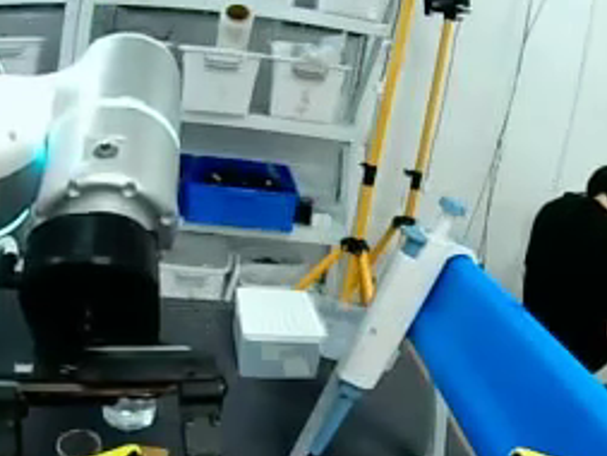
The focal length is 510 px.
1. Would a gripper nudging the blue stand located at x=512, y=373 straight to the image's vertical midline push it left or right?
Left.
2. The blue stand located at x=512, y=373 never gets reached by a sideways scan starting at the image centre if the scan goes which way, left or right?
Left.
